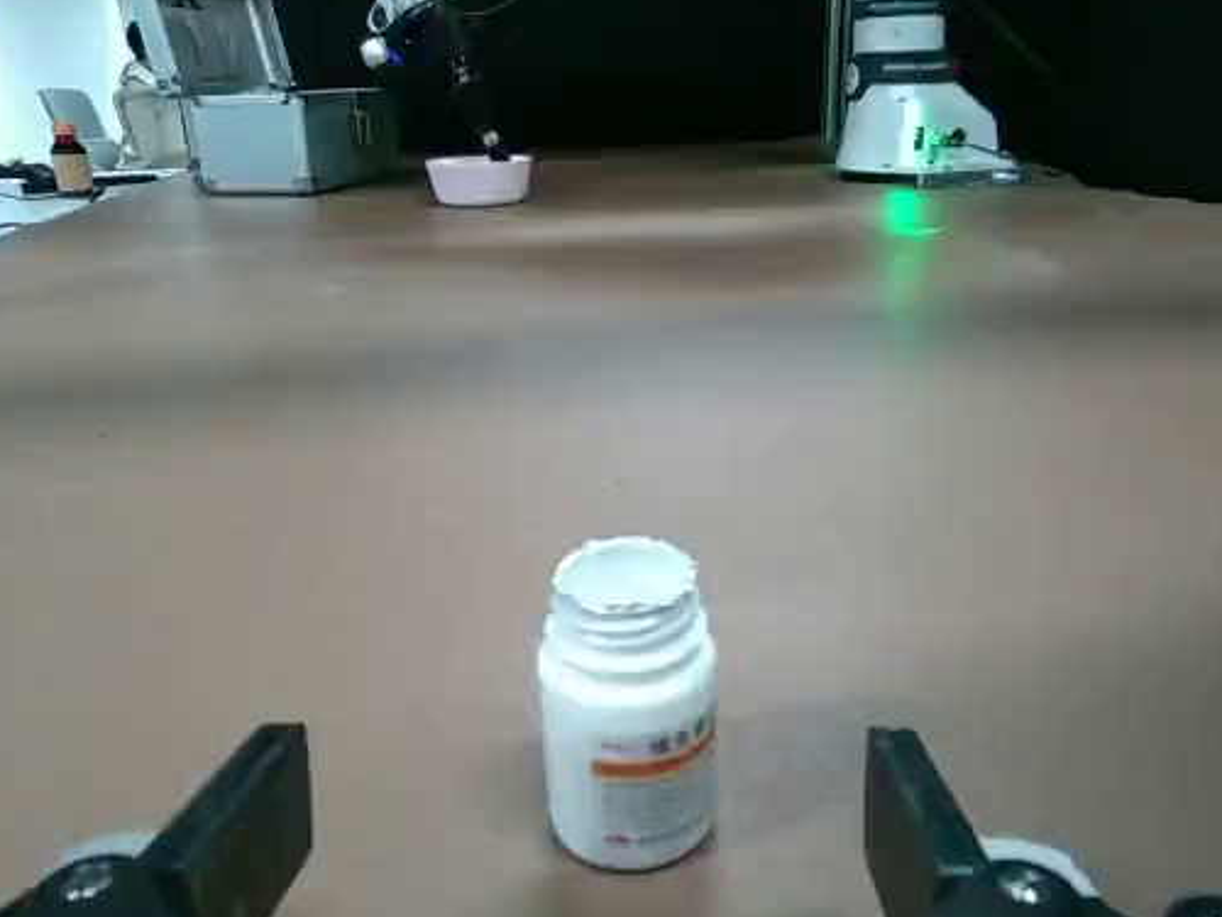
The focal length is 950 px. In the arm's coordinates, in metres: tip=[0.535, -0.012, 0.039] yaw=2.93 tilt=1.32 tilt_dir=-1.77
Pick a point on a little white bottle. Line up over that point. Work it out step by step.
Little white bottle: at (631, 703)
Where the gripper would land: (609, 915)
Error right in the image ≈ 0.006 m
Error up in the image ≈ 0.010 m
Image right, in the arm's axes = (cos(yaw), sin(yaw)) = (cos(2.93), sin(2.93)) = (-0.978, 0.210)
Image up, in the arm's axes = (-sin(yaw), cos(yaw)) = (-0.210, -0.978)
Move = error right × image right + error up × image up = 0.006 × (-0.978, 0.210) + 0.010 × (-0.210, -0.978) = (-0.008, -0.009) m
New position = tip + move = (0.535, -0.012) + (-0.008, -0.009) = (0.527, -0.021) m
Distance to move = √((-0.008)² + (-0.009)²) = 0.012 m
Already lined up (within 0.02 m)? 0.012 < 0.02, so yes
